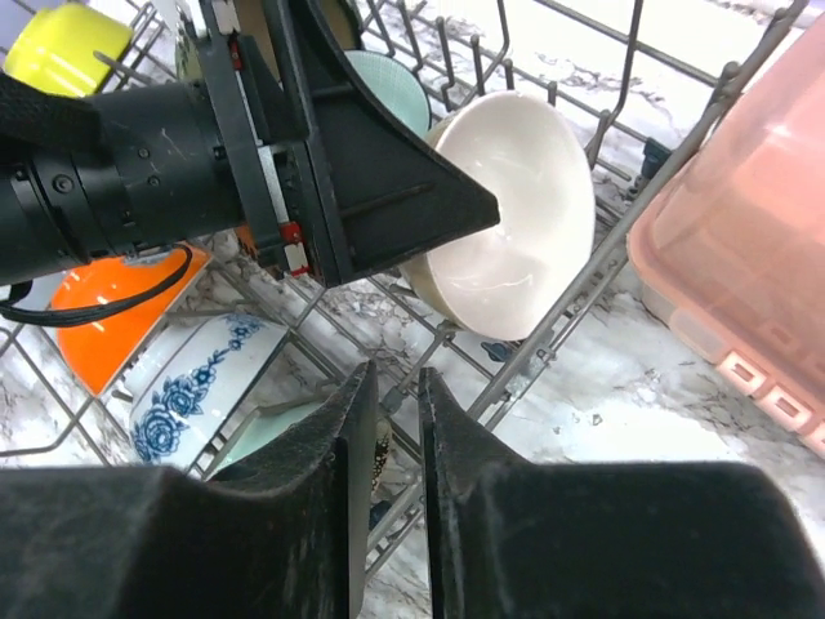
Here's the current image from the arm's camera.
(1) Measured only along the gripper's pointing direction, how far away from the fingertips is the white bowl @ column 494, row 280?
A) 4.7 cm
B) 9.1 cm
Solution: B)
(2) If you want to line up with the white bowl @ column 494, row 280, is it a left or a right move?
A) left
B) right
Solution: B)
